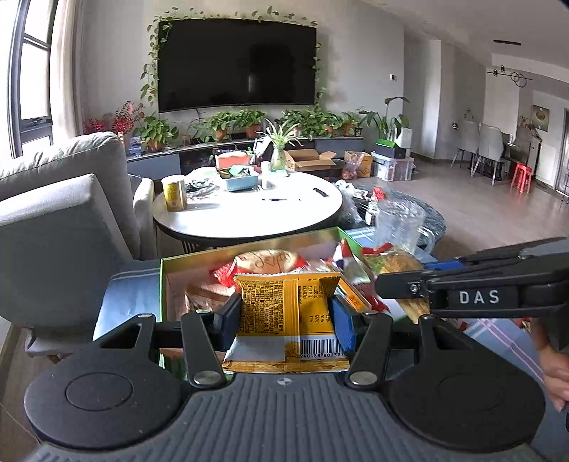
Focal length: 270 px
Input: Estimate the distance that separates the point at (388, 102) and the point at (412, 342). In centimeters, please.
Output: 323.1 centimeters
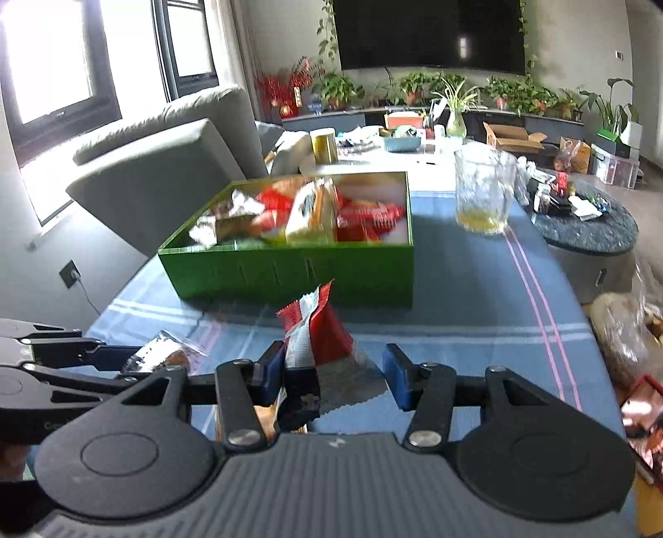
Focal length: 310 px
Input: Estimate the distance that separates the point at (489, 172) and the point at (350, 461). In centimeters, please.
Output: 34.9 centimeters
